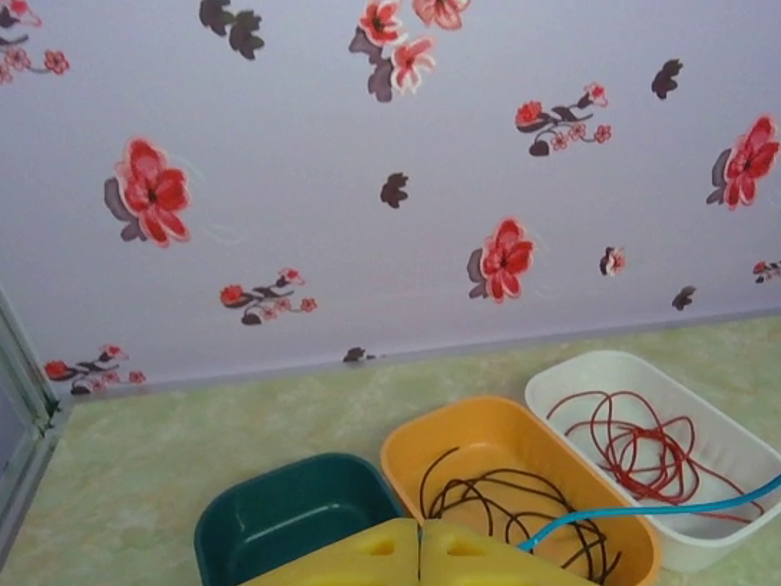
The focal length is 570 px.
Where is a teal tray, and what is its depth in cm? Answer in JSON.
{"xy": [301, 507], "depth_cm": 53.7}
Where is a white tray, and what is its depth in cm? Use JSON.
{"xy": [695, 540], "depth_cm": 44.8}
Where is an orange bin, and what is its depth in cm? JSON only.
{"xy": [479, 436], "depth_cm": 60.7}
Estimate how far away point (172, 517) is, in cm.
55.0
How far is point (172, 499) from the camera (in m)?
0.568
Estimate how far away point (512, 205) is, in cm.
68.9
